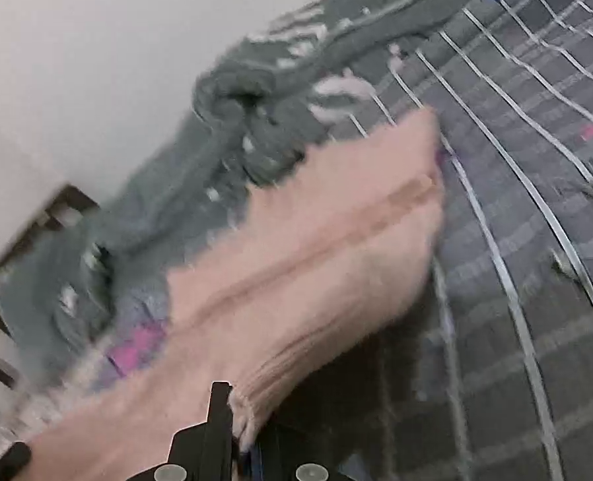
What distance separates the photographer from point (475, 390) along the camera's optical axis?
0.178 meters

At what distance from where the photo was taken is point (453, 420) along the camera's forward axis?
17.6 cm

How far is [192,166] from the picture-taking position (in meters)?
0.680

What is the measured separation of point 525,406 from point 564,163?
16.6 centimetres

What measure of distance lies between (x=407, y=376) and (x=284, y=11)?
34.60 inches

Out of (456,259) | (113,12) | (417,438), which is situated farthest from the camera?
(113,12)

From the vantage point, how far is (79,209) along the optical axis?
4.252ft

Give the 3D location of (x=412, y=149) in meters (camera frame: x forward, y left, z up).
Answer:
(0.369, -0.110, 0.087)

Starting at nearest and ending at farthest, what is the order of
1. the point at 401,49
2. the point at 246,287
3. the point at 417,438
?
1. the point at 417,438
2. the point at 246,287
3. the point at 401,49

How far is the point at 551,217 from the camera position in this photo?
0.204 meters

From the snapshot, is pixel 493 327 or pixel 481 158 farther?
pixel 481 158

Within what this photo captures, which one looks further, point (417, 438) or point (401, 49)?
point (401, 49)

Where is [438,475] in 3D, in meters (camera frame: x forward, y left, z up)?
(0.162, -0.072, -0.108)

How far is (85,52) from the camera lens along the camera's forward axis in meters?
0.964

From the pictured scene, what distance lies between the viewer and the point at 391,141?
407 mm

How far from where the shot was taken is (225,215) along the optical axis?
2.158ft

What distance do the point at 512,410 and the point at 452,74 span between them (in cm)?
39.8

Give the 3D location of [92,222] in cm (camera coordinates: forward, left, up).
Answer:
(94.2, 51.4, 5.8)

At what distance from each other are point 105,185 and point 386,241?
1216mm

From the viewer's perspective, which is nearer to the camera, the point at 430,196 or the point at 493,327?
the point at 493,327

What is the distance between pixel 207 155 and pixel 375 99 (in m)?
0.301

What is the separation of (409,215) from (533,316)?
0.523 feet

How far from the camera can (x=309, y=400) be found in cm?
25.6
